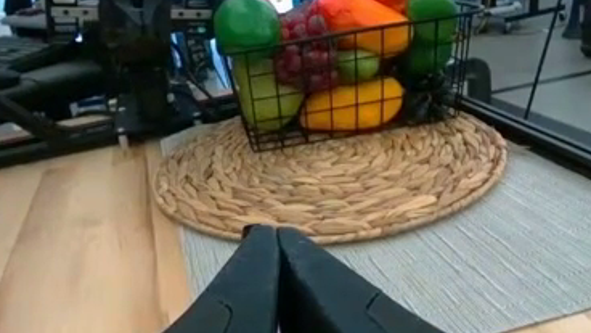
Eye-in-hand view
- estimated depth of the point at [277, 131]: 63.5 centimetres
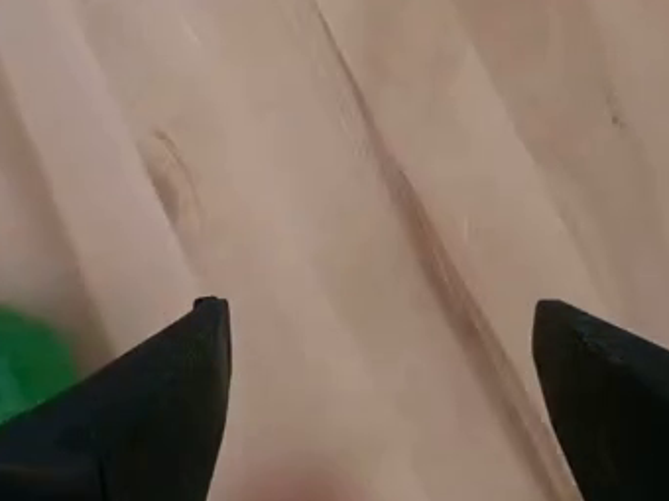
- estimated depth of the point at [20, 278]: 26.8 centimetres
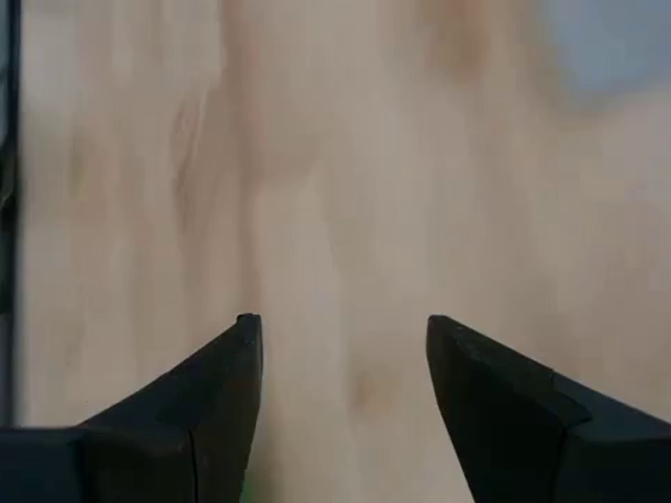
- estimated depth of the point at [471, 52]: 22.5 centimetres
